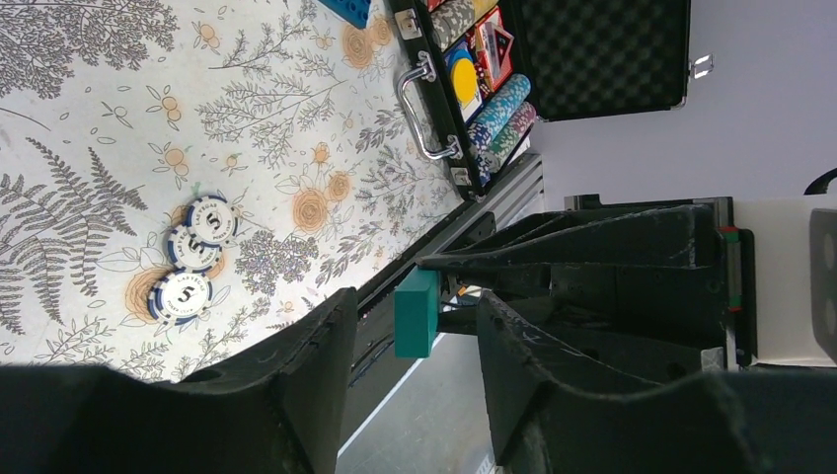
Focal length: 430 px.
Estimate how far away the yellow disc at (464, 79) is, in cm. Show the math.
Actual size ≈ 5.0 cm
Opposite edges: (464, 59), (464, 103)
Size in pixels = 103 - 59 = 44 px
Depth = focal length * actual size / size in pixels = 430 * 5.0 / 44 = 48.9 cm
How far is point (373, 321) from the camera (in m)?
0.494
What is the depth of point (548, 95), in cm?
65.5
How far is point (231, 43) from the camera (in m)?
0.322
